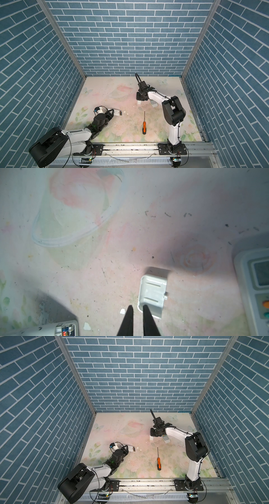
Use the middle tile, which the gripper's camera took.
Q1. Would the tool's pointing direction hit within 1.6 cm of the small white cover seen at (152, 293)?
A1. No.

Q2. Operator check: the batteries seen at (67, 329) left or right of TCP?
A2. I'd say left.

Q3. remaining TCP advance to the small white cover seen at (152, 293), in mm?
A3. Roughly 42 mm ahead of the tips.

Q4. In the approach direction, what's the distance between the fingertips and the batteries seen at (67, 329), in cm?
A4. Estimated 5.4 cm.

